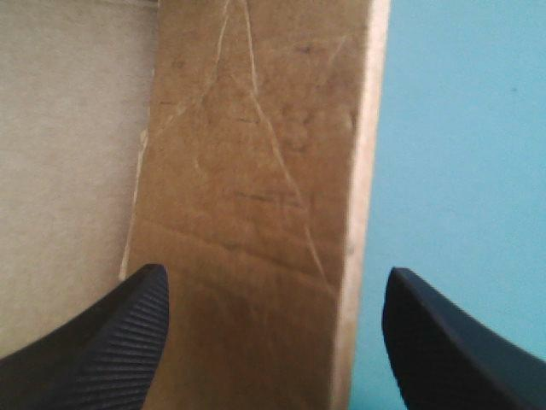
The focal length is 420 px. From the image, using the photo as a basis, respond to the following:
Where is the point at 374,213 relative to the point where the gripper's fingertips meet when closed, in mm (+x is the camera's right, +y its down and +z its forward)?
(47, -19, 78)

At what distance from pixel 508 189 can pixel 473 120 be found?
37 mm

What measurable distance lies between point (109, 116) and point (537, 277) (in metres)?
0.214

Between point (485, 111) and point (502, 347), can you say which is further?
point (485, 111)

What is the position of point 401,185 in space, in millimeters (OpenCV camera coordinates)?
(62, 0, 201)

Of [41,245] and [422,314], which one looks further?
[41,245]

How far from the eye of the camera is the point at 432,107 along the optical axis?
20.3 centimetres

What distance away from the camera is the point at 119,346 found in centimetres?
8.8

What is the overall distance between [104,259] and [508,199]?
0.628 ft

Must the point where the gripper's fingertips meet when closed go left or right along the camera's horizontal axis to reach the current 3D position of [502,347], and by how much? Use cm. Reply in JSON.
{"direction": "right", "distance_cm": 4.2}

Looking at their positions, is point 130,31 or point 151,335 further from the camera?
point 130,31

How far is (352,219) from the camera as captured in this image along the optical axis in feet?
0.297

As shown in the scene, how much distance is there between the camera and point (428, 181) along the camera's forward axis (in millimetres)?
202

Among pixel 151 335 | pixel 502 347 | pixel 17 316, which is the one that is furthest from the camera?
pixel 17 316

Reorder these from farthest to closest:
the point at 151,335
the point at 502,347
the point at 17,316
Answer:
the point at 17,316
the point at 151,335
the point at 502,347

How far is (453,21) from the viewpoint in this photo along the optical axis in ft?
0.674

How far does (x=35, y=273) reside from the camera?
0.190 metres

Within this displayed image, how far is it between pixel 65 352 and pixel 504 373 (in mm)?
75

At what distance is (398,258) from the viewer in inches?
7.87

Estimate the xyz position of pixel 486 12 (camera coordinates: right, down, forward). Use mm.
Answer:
(104, -84, 207)

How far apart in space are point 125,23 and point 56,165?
0.236 ft

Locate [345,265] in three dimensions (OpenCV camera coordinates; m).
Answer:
(0.016, 0.017, 0.090)

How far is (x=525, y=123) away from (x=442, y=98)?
42mm

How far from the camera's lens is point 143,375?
0.103 m

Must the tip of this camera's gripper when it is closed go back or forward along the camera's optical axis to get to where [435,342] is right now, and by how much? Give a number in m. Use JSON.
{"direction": "back", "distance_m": 0.033}

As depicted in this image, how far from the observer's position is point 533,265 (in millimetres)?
203

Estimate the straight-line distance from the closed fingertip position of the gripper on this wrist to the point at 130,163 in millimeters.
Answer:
106
